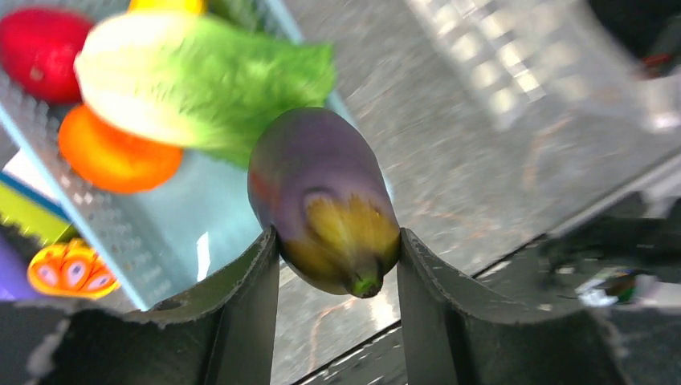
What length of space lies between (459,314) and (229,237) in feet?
1.009

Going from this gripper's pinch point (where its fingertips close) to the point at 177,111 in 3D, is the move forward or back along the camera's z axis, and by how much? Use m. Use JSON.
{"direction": "forward", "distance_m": 0.079}

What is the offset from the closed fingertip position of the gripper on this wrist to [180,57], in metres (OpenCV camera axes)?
(-0.104, -0.106, 0.071)

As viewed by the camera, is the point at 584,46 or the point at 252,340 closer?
the point at 252,340

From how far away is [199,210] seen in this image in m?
0.333

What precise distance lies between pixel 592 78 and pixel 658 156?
16.4cm

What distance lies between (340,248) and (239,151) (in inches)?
6.12

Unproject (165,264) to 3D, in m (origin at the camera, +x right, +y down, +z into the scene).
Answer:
(-0.168, 0.066, 0.320)

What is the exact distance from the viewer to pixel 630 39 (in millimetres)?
260

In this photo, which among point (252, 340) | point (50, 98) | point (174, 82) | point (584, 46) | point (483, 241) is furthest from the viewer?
point (584, 46)

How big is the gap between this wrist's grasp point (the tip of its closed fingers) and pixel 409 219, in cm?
25.7

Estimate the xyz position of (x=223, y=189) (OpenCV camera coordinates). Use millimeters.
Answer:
(-120, -4, 341)

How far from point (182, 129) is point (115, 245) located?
10.4cm

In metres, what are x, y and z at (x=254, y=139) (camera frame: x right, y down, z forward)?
(-0.063, -0.037, 0.237)

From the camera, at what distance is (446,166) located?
1.353ft

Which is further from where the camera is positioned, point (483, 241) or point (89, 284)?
point (483, 241)

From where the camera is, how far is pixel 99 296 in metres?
0.280

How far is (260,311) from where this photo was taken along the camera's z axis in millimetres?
97

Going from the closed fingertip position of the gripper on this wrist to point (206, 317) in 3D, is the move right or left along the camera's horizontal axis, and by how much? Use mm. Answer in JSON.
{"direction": "left", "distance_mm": 23}

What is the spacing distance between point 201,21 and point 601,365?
0.884 feet

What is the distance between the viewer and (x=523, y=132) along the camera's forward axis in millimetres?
448

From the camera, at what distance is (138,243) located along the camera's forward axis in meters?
0.296

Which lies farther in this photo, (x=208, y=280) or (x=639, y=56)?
(x=639, y=56)

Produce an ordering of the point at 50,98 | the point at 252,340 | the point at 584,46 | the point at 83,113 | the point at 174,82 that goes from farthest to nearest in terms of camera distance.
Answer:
the point at 584,46 > the point at 50,98 > the point at 83,113 > the point at 174,82 > the point at 252,340

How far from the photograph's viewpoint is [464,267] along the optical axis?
1.351ft

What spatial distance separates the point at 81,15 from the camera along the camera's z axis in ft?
0.989

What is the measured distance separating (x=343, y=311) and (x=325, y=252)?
270mm
